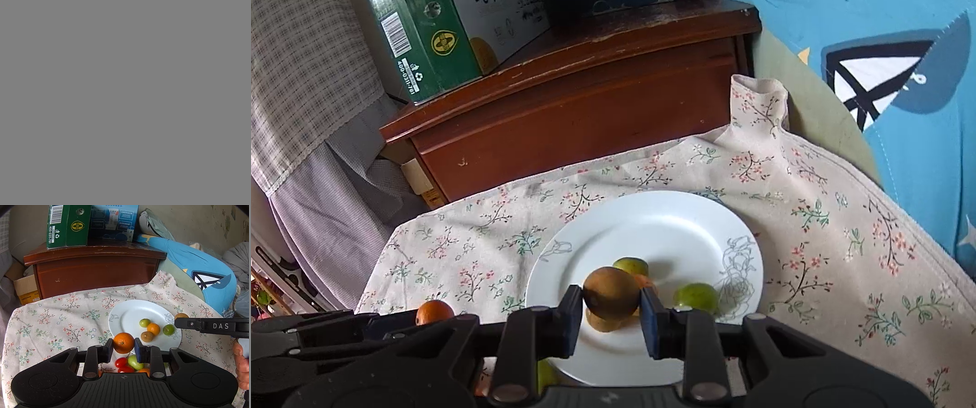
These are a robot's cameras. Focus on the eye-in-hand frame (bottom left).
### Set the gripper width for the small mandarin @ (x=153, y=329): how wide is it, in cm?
3.3 cm

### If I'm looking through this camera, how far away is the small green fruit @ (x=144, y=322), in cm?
28.9 cm

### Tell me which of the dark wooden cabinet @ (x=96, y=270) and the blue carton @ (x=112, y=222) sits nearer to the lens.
the dark wooden cabinet

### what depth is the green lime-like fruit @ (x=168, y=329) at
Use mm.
276 mm

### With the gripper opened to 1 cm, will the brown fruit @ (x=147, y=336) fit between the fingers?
no

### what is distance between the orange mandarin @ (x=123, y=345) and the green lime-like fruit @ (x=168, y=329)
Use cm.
17.8 cm

